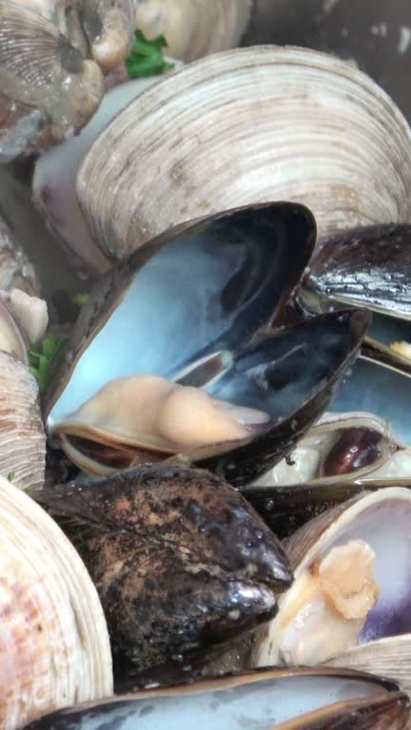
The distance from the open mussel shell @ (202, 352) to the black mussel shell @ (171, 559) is 0.060m.
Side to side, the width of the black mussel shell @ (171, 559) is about 0.029m.
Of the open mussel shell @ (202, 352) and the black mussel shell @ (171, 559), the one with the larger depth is the open mussel shell.
